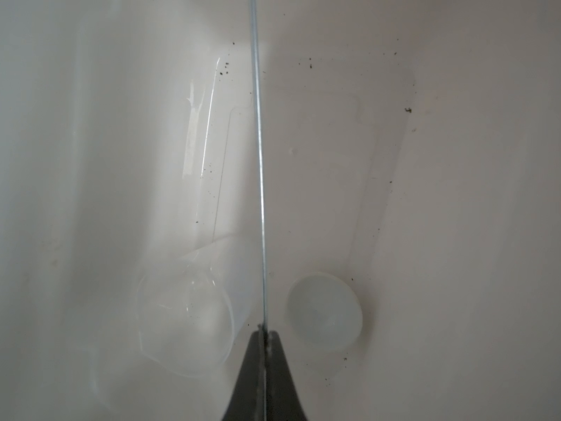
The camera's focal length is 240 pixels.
**Question:** What distance is pixel column 390, row 170 from the camera at? Roughly is fine. Don't use digits.
**Answer:** twenty centimetres

**Question:** Which has the larger distance to the camera, pixel column 39, row 125 or pixel column 185, row 148?
**Answer:** pixel column 185, row 148

**Question:** How far is pixel column 157, row 183 located from pixel column 79, row 325? Roughly is fine. Don't use digits.
**Answer:** eleven centimetres

**Question:** What's the z-distance of pixel column 157, row 183 from the camera? Roughly is fine. Don't use digits.
**Answer:** nineteen centimetres

